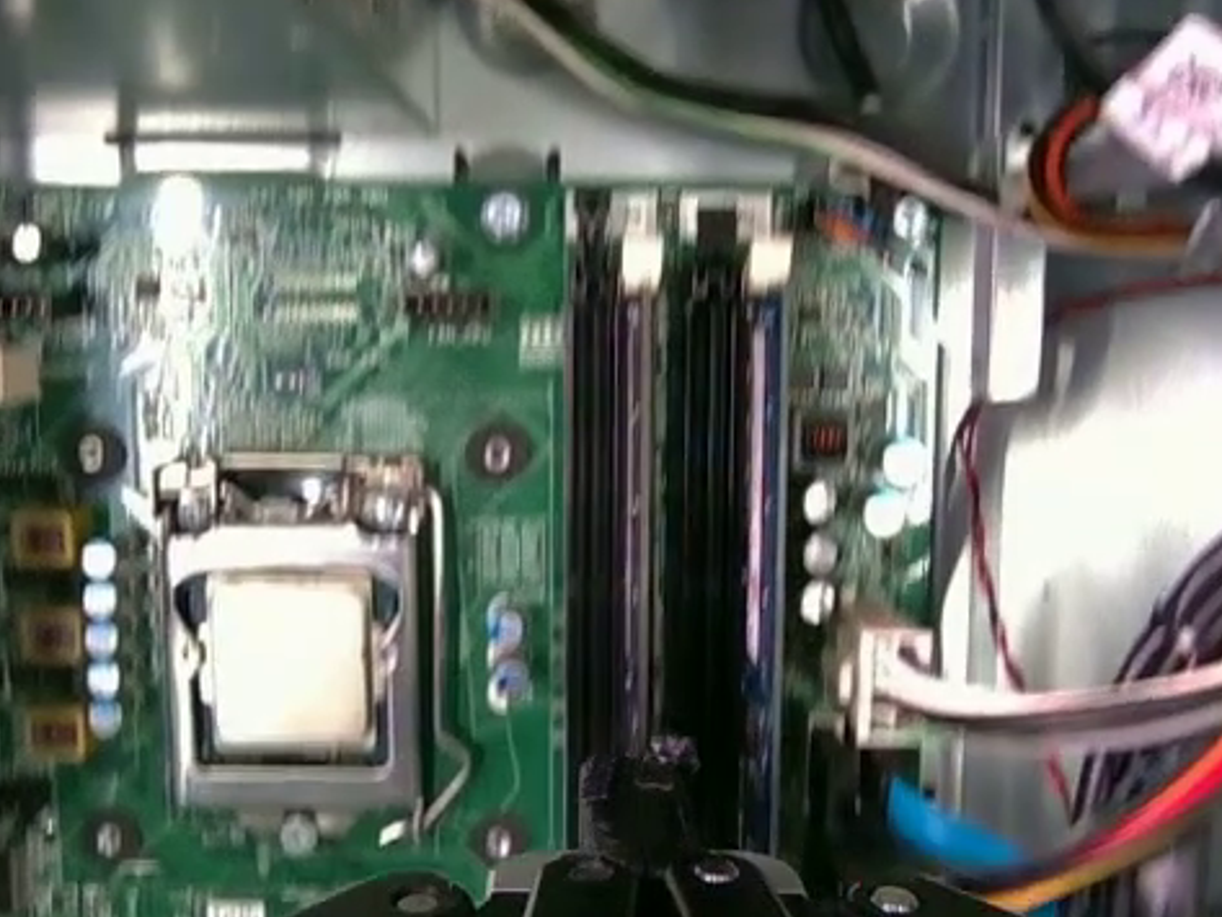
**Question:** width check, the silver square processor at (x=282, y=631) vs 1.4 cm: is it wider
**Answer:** yes

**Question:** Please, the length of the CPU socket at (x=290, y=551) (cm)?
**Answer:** 6.6 cm.

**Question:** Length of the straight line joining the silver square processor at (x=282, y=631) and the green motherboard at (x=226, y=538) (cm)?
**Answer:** Just about 2.0 cm.

